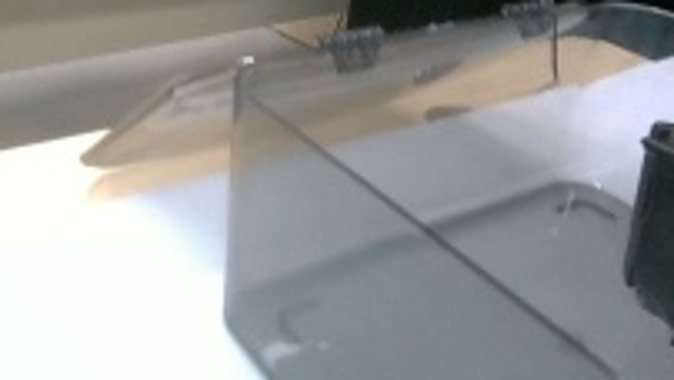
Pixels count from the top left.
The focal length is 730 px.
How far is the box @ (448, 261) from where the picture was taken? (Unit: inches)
6.6 in
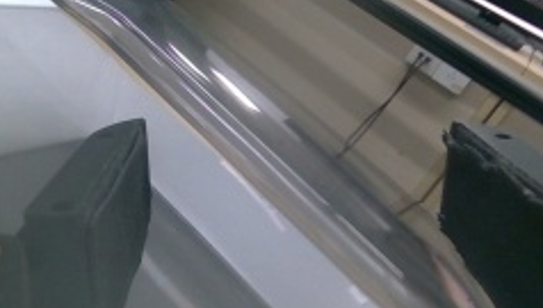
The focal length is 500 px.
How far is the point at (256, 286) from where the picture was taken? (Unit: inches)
11.9 in
